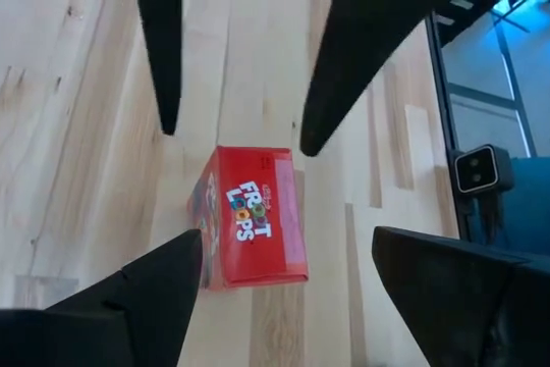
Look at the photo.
Input: Question for the scene: gripper goes 9.3 centimetres ahead in its facing direction — is the red cereal box at [243, 210] still beyond it? Write 1 for yes and 0 for no.
Output: 0
Input: Sideways adjustment for the red cereal box at [243, 210], in centimeters? Reply in plain English.
Output: 1.7 centimetres to the left to line up with the red cereal box at [243, 210].
